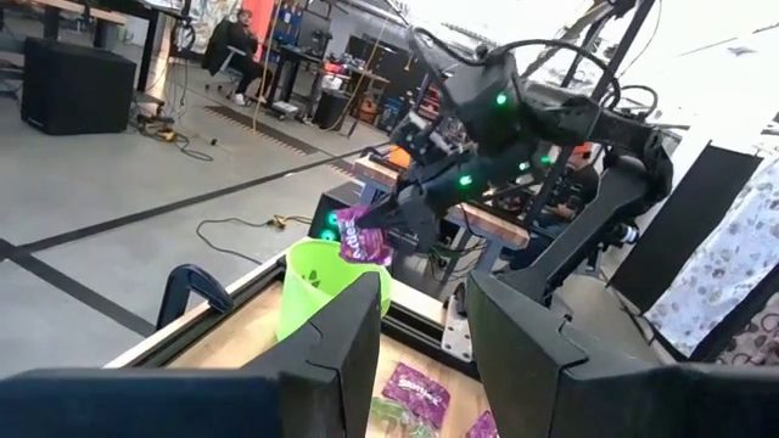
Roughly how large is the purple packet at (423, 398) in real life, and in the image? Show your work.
Actual span ~ 8.1 cm
Edges: (391, 378), (445, 411)
Span in the image = sqrt((445 - 391)**2 + (411 - 378)**2) = 63 px
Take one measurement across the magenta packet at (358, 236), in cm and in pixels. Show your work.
Actual span ~ 5.4 cm
Edges: (340, 239), (385, 234)
Span in the image = sqrt((385 - 340)**2 + (239 - 234)**2) = 45 px
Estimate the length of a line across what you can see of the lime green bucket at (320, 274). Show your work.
Actual span ~ 14.4 cm
Edges: (282, 292), (382, 267)
Span in the image = sqrt((382 - 282)**2 + (292 - 267)**2) = 103 px
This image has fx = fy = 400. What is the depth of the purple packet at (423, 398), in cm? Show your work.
Depth = focal length * actual span / span in the image = 400 * 8.1 / 63 = 51.4 cm
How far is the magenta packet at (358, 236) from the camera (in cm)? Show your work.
Depth = focal length * actual span / span in the image = 400 * 5.4 / 45 = 48.0 cm
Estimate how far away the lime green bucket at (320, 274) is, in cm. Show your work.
Depth = focal length * actual span / span in the image = 400 * 14.4 / 103 = 55.9 cm
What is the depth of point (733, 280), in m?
2.97
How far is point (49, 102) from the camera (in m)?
2.61
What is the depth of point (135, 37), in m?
3.68
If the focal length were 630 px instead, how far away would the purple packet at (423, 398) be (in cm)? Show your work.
Depth = focal length * actual span / span in the image = 630 * 8.1 / 63 = 81.0 cm
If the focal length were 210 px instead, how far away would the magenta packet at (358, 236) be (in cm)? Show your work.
Depth = focal length * actual span / span in the image = 210 * 5.4 / 45 = 25.2 cm
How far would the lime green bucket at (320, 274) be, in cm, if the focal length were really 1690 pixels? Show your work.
Depth = focal length * actual span / span in the image = 1690 * 14.4 / 103 = 236.3 cm
